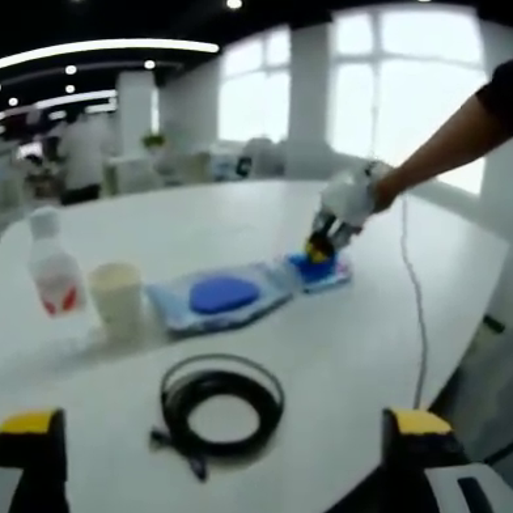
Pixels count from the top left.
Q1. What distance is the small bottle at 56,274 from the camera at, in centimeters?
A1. 25.7cm.

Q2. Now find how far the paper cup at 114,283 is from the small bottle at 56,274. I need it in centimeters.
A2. 7.0cm.

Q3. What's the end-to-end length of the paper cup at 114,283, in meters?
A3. 0.096m.

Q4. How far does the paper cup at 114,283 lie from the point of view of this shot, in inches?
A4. 12.0in.

